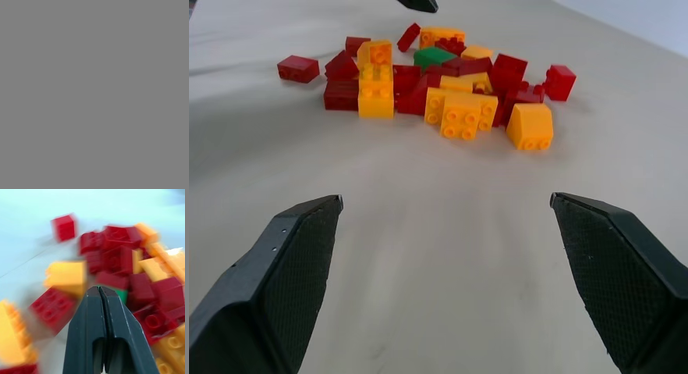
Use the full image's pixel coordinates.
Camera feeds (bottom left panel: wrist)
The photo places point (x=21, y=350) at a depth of 0.113 metres.
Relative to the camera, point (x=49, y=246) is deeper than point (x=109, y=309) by 0.171 metres.
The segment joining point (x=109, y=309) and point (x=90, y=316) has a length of 0.010 metres.
